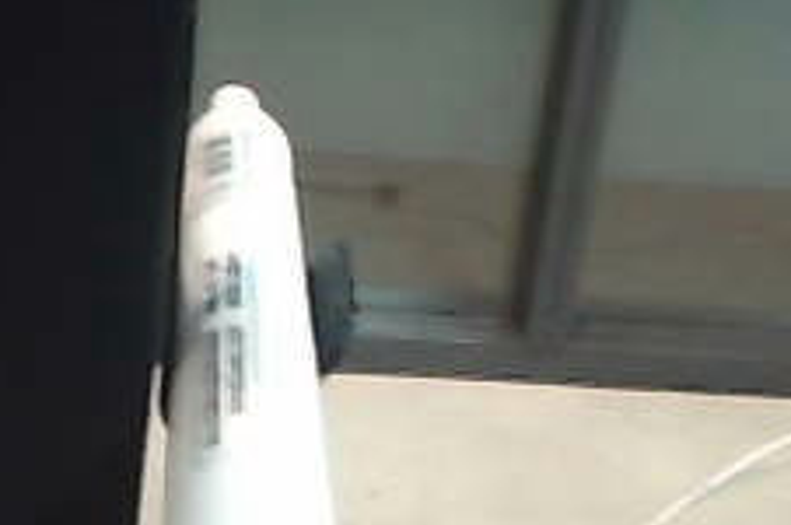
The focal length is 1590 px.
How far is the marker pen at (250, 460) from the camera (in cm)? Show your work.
Physical span ≈ 1.4 cm
Edge pixels: (166, 460), (327, 460)
Span in the image = 327 - 166 = 161 px
Depth = focal length × physical span / span in the image = 1590 × 1.4 / 161 = 13.8 cm
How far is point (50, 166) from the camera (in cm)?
14.5
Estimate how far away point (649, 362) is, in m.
1.953
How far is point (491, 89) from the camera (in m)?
1.824
